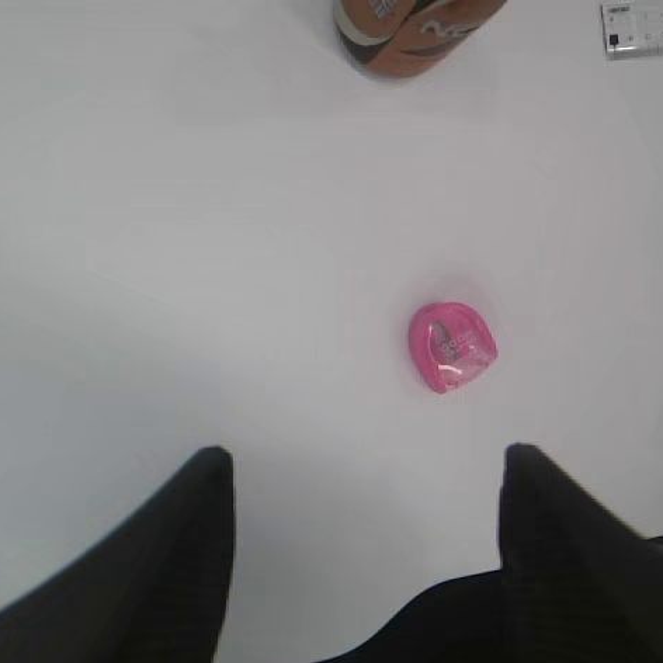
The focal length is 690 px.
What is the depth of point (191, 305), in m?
0.300
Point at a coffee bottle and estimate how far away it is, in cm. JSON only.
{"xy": [398, 38], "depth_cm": 28.5}
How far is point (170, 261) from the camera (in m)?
0.297
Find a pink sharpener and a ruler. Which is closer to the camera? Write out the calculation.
Pink sharpener: pixel (450, 340), depth ≈ 32.2 cm
Ruler: pixel (638, 28), depth ≈ 37.0 cm
Comparison: 32.2 < 37.0
Answer: pink sharpener
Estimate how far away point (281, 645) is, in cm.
31.2
